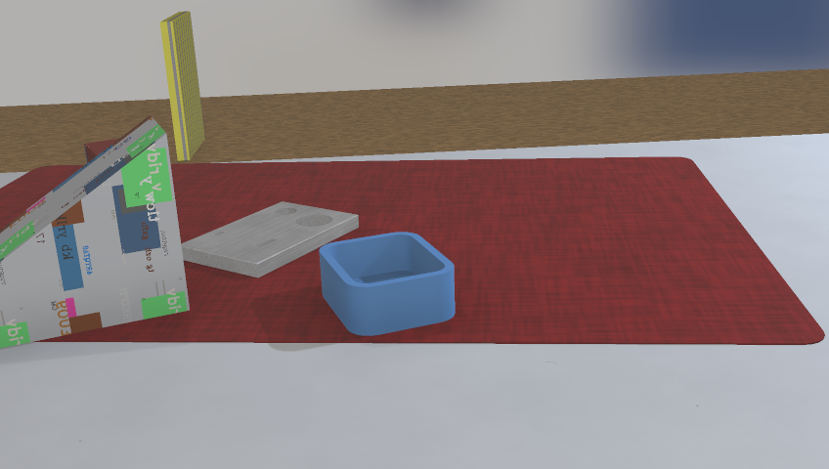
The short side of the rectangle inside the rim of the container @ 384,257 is 2 inches.
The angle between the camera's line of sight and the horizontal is 20 degrees.
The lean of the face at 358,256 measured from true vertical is 0 degrees.
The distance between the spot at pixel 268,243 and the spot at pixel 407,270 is 4 inches.
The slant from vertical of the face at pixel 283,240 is 90 degrees.
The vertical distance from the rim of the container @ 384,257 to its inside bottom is 1 inch.
